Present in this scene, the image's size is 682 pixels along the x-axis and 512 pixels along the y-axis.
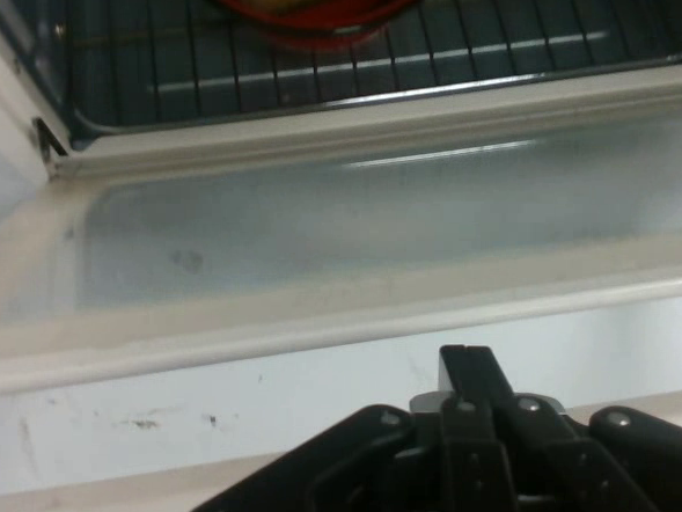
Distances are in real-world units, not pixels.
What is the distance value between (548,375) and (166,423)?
0.679ft

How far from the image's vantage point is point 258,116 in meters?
0.397

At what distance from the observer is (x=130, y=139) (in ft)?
1.232

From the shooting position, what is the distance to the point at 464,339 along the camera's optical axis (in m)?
0.387

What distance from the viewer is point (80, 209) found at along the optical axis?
42.5cm

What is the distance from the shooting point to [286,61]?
434 millimetres

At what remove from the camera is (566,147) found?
43.1cm

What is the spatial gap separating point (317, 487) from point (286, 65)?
14.10 inches

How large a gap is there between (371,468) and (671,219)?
1.145ft

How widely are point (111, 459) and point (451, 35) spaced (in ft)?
1.039

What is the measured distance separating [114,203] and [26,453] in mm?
148

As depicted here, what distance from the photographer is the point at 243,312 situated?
1.304 feet

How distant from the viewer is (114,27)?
0.440 metres

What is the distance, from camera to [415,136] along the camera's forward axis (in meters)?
0.405

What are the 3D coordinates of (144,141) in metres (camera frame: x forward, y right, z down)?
(0.379, -0.105, -0.061)

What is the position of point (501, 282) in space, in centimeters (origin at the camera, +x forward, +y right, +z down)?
(40.0, 9.2, 1.5)

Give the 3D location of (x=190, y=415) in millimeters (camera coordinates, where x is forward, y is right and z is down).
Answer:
(377, -80, 85)

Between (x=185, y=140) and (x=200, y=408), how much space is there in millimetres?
145
